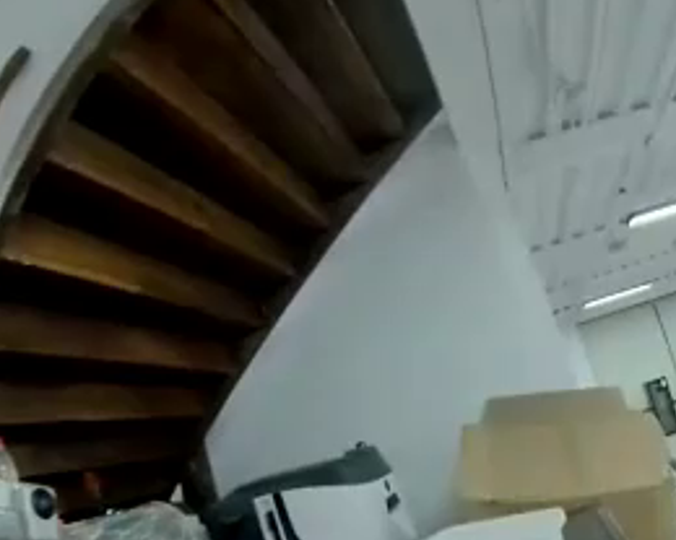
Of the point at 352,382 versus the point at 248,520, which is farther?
the point at 352,382

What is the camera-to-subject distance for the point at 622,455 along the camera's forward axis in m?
0.717

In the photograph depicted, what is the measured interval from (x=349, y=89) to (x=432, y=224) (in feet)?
2.225

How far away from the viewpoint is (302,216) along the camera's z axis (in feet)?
5.870

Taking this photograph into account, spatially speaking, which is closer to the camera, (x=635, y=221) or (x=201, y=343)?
(x=201, y=343)

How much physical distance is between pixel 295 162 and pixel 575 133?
71.81 inches

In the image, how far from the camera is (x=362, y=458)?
4.192ft

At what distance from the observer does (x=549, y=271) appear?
4361mm

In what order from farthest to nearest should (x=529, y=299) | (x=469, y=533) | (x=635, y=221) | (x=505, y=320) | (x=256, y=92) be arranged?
(x=635, y=221)
(x=529, y=299)
(x=505, y=320)
(x=256, y=92)
(x=469, y=533)

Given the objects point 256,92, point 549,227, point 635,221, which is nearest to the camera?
point 256,92

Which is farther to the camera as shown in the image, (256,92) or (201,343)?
(201,343)

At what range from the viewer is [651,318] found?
4.991 m

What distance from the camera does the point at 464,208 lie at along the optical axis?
179.6 centimetres

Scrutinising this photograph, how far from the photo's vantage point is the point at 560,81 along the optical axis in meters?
1.939

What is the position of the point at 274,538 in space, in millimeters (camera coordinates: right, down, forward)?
(-240, 825, 1056)

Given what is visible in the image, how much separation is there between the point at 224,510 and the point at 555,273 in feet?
14.913

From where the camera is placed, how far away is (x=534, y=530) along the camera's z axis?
0.965 feet

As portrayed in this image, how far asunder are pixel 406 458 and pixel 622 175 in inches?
115.31

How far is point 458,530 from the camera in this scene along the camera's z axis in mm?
380

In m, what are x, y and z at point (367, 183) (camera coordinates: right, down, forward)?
(0.133, -0.412, 1.902)

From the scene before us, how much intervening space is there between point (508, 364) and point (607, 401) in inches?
18.18

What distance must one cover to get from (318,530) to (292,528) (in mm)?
84

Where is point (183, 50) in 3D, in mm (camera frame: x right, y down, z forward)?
(-459, -649, 1145)
